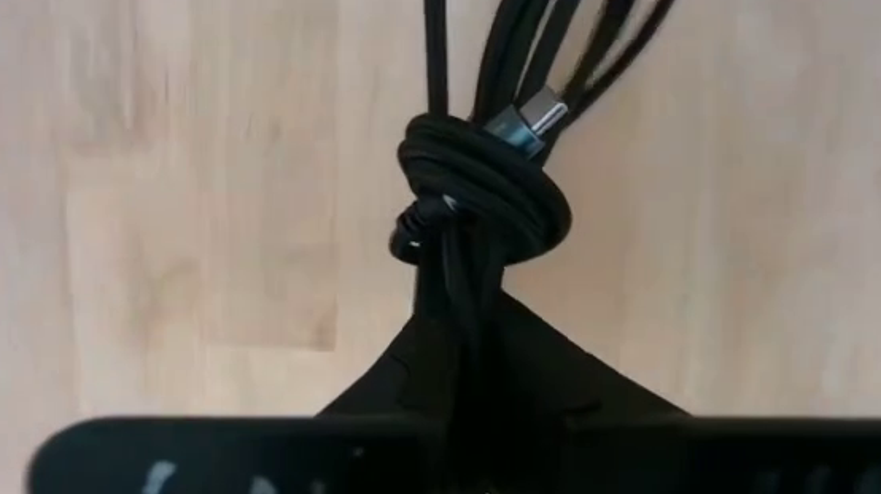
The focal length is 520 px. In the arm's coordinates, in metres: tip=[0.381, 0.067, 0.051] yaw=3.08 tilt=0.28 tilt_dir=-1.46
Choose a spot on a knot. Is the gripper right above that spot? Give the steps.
Knot: pixel (476, 183)
Going straight down, the gripper lands at: (460, 280)
Gap right in the image ≈ 0.001 m
Gap up in the image ≈ 0.029 m
Image right, in the arm's axes = (cos(yaw), sin(yaw)) = (cos(3.08), sin(3.08)) = (-0.998, 0.062)
Image up, in the arm's axes = (-sin(yaw), cos(yaw)) = (-0.062, -0.998)
Move = gap right × image right + gap up × image up = 0.001 × (-0.998, 0.062) + 0.029 × (-0.062, -0.998) = (-0.003, -0.029) m
Goal = tip + move = (0.381, 0.067) + (-0.003, -0.029) = (0.378, 0.038) m
Length of the move = √((-0.003)² + (-0.029)²) = 0.029 m
Lined up (within 0.02 m)? 0.029 ≥ 0.02, so no
